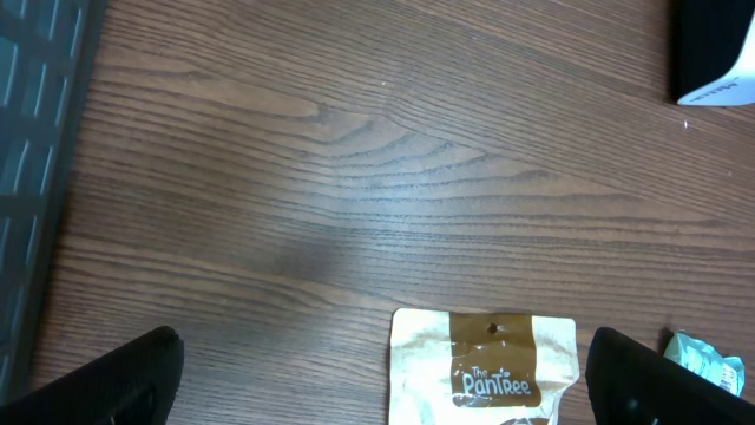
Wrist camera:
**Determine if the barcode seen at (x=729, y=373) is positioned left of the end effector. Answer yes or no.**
no

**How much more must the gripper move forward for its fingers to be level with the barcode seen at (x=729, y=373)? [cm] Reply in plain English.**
Ignoring sideways offset, the barcode seen at (x=729, y=373) is ahead of the fingertips along the approach axis by 16.3 cm.

